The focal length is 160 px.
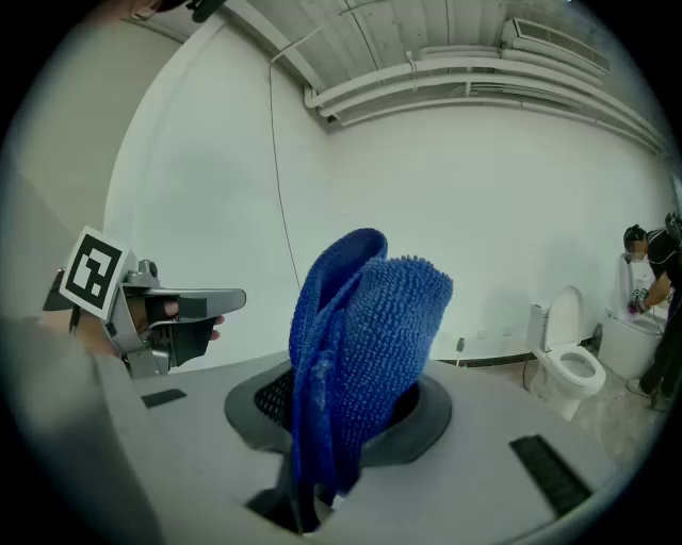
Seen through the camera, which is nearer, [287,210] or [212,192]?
[212,192]

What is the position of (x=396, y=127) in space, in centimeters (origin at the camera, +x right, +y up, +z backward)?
(55.5, 143.8, -125.1)

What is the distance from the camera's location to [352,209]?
4.972ft

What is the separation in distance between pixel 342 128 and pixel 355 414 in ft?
7.179

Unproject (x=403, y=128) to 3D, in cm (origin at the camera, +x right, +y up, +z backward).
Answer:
(61.2, 140.9, -122.8)

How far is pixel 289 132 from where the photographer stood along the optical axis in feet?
3.117

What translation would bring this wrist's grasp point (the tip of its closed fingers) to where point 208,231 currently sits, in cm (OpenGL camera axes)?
(-50.9, 20.4, -40.5)

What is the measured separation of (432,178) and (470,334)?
1.439 metres

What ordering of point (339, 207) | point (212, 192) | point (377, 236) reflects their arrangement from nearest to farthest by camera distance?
point (377, 236) < point (212, 192) < point (339, 207)

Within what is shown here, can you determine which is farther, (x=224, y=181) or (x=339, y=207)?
(x=339, y=207)

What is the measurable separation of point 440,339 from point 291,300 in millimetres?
1334

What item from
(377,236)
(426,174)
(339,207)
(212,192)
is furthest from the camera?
(339,207)

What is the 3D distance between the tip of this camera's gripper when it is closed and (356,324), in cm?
6.4

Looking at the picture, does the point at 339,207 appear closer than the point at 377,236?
No

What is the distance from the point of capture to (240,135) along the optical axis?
0.601 metres

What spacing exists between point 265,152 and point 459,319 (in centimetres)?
191.1

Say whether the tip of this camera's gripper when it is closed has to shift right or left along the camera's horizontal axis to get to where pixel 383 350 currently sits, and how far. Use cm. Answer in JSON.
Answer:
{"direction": "right", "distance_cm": 2.1}

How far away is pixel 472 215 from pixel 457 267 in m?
0.465

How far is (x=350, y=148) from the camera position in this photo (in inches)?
57.62

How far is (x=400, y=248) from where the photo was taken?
1.374m

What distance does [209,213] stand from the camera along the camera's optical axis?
0.512 m

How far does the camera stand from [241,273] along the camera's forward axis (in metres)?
0.643

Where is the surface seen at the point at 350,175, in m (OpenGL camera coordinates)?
(0.087, 0.967, -1.492)

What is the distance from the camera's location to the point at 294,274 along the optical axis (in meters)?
0.968

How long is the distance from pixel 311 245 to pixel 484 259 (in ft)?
4.644

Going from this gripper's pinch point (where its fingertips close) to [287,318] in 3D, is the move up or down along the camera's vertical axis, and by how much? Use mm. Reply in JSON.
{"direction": "down", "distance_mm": 223}

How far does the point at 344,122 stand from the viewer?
1412 mm
